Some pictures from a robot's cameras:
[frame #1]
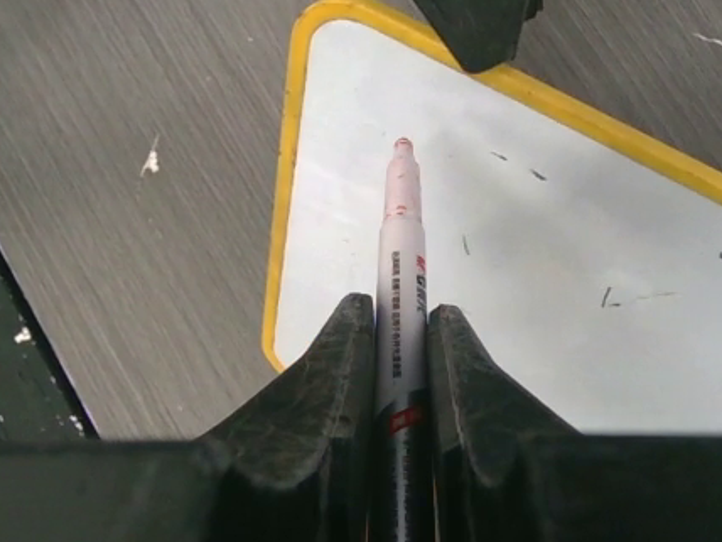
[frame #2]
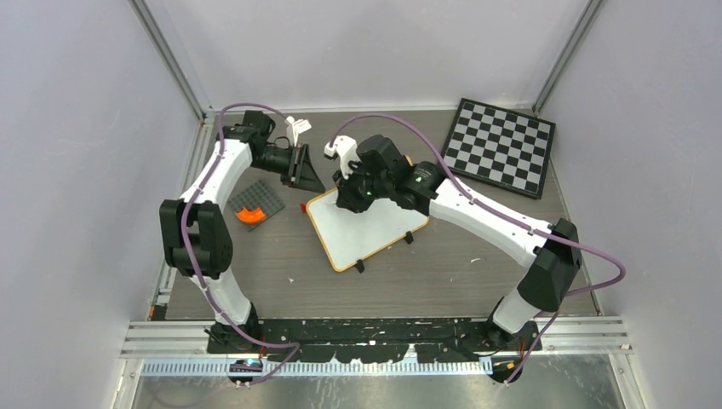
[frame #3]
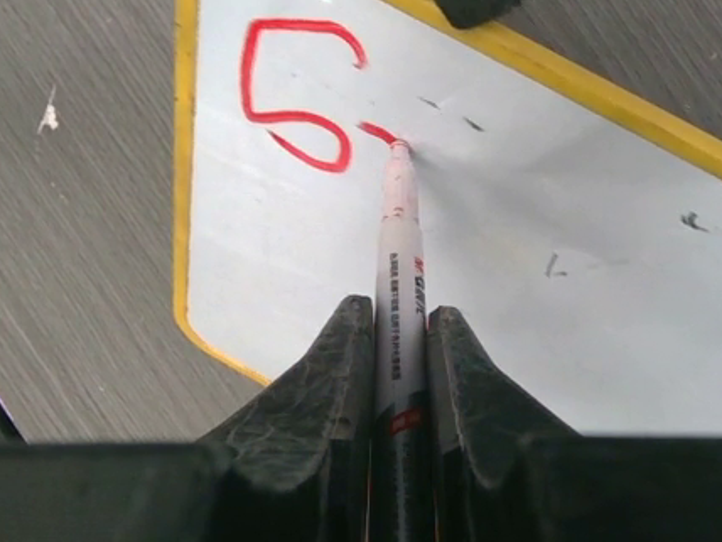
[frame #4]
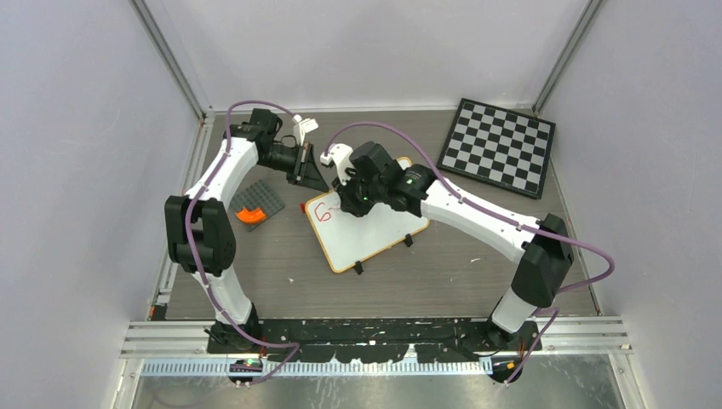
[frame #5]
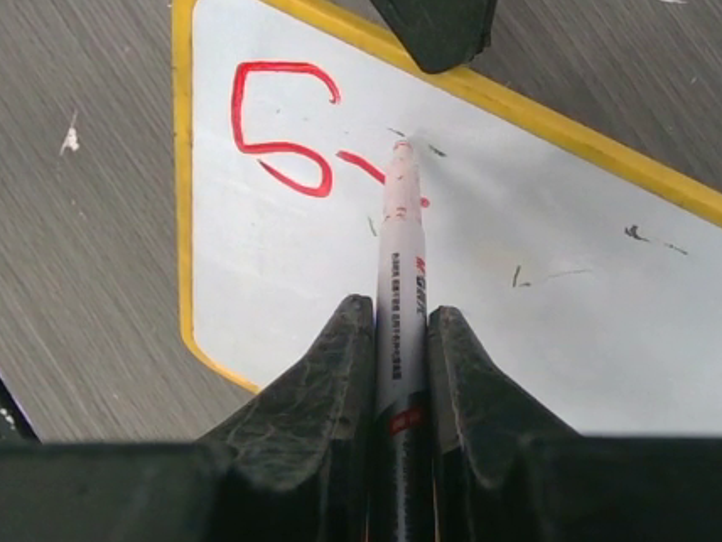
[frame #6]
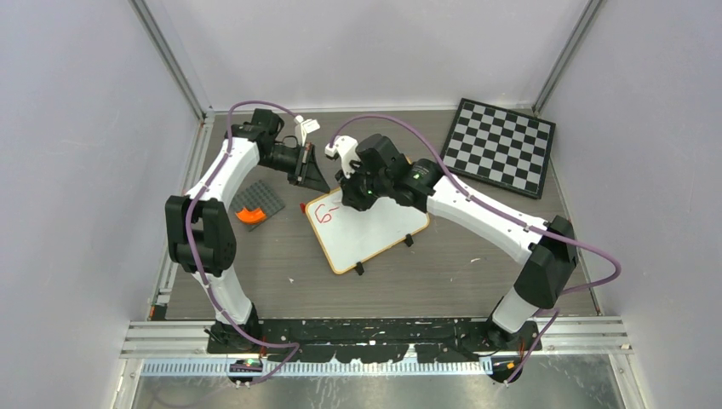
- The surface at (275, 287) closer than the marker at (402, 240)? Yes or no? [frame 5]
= no
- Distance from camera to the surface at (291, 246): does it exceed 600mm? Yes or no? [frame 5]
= no
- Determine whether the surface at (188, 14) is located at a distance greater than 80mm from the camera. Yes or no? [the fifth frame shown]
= yes
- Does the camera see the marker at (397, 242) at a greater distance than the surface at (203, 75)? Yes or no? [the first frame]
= no
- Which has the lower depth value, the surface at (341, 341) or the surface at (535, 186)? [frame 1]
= surface at (341, 341)
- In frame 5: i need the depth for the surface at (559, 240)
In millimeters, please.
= 185
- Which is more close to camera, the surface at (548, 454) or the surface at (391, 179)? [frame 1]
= surface at (548, 454)
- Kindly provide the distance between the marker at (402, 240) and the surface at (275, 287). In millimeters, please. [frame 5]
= 115
